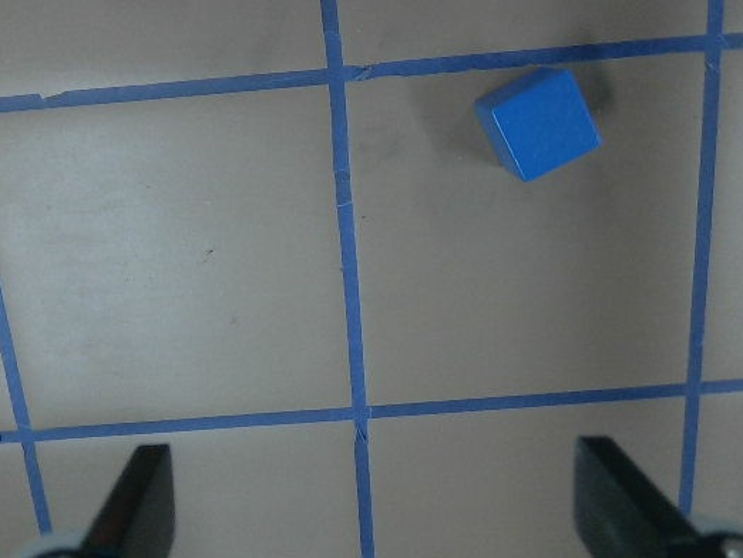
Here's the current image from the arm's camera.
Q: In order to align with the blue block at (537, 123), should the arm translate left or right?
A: Right.
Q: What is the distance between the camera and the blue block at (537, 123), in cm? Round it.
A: It's 37 cm away.
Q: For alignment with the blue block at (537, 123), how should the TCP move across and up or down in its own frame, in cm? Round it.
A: Move 11 cm right and 9 cm up.
